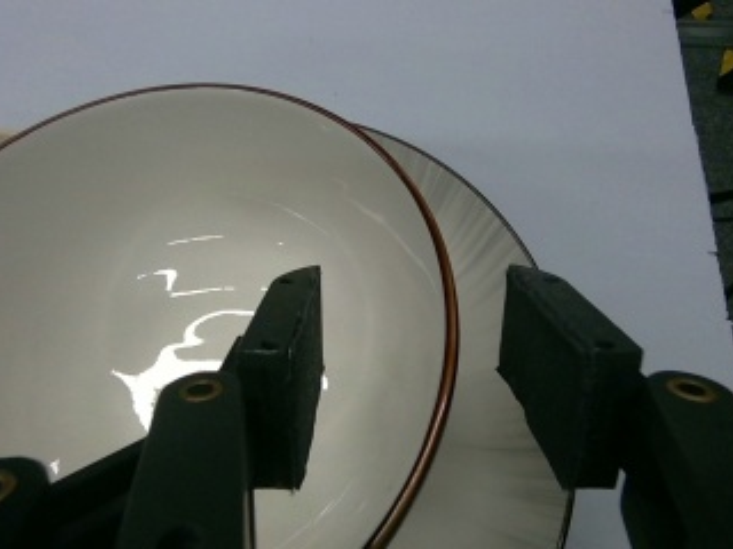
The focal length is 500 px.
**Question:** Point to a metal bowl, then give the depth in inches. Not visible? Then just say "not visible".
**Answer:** not visible

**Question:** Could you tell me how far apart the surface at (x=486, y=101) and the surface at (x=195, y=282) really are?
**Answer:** 5.2 inches

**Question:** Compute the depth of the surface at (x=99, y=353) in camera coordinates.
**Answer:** 5.9 inches

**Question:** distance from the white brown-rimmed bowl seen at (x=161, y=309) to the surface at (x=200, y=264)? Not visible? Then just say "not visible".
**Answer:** 0.7 inches

